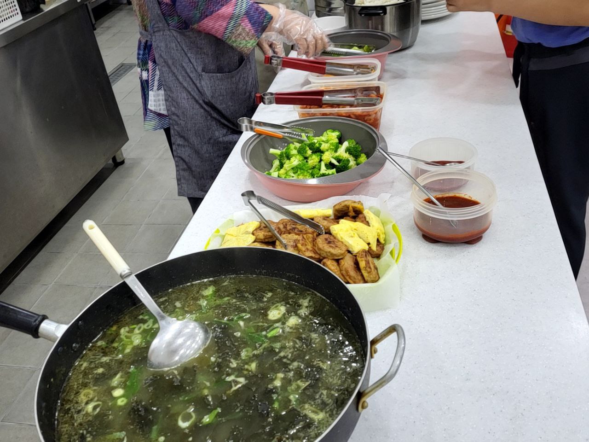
The clear plastic container at 347,111 sits 1.63 metres from the camera.
The distance between the camera and the red handled tongs at 321,96 comes out to 1.65 metres.
Of the plastic food container at 384,264 and the pile of broccoli, the camera is farther from the pile of broccoli.
Of the point at 457,75 and the metal ladle, the shallower in depth is the metal ladle.
The picture puts the point at 567,118 at a depth of 1.81 metres.
The estimated depth of the point at 210,125 from the camera is 1.80 metres.
From the viewpoint of this photo, the point at 546,248 is 1.32 metres away.
The distance of the pile of broccoli at 316,157 from the clear plastic container at 347,111 is about 0.17 metres.
